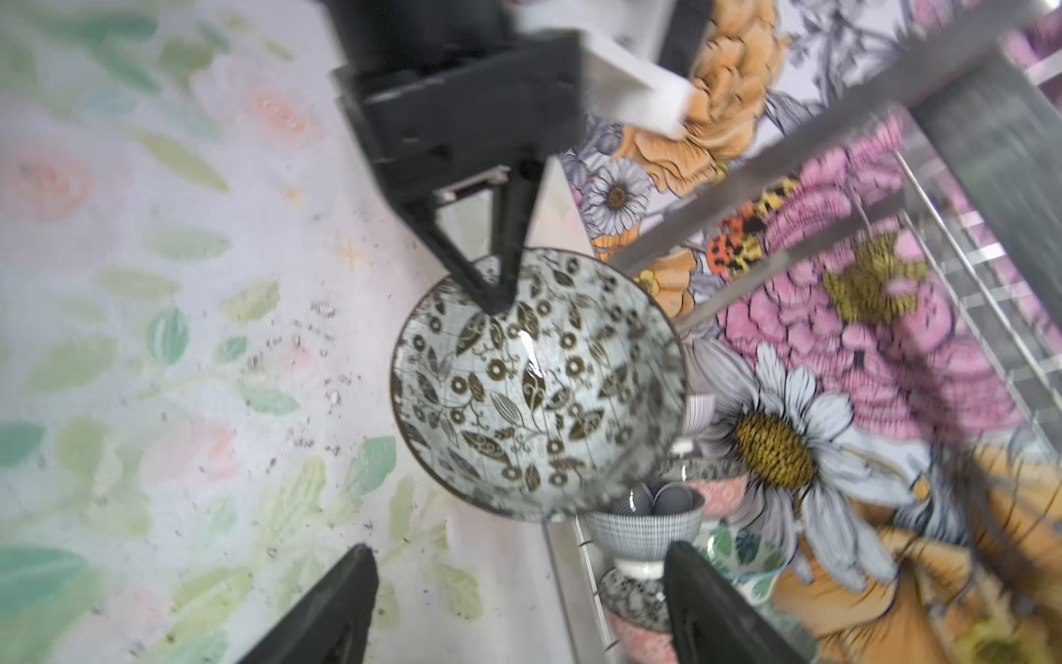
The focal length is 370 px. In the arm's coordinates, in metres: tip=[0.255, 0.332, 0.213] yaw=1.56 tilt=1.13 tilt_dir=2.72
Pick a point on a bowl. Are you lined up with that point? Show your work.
Bowl: pixel (540, 395)
Spot straight below the gripper: (302, 572)
Error right in the image ≈ 0.056 m
Error up in the image ≈ 0.074 m
Image right, in the arm's axes = (cos(yaw), sin(yaw)) = (cos(1.56), sin(1.56)) = (0.011, 1.000)
Image up, in the arm's axes = (-sin(yaw), cos(yaw)) = (-1.000, 0.011)
Move = error right × image right + error up × image up = 0.056 × (0.011, 1.000) + 0.074 × (-1.000, 0.011) = (-0.073, 0.057) m
New position = tip + move = (0.255, 0.332) + (-0.073, 0.057) = (0.182, 0.389) m
Length of the move = √((-0.073)² + 0.057²) = 0.093 m
Lined up (within 0.02 m)? 0.093 ≥ 0.02, so no
